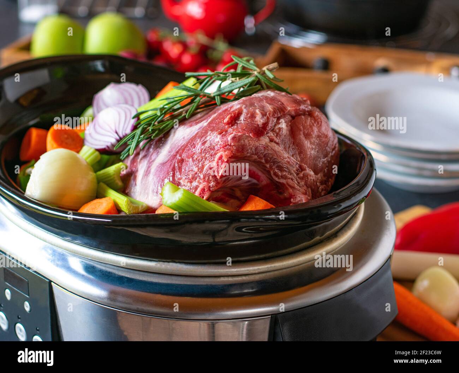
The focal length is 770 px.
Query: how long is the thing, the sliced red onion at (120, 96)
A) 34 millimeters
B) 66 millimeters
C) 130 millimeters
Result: B
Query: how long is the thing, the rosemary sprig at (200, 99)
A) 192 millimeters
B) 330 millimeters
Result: A
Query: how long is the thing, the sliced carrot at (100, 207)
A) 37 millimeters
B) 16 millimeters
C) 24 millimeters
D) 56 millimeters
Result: A
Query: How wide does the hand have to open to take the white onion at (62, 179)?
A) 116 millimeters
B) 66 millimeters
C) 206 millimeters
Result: B
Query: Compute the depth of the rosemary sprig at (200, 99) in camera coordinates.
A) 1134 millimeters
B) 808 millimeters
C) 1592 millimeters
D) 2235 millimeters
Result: B
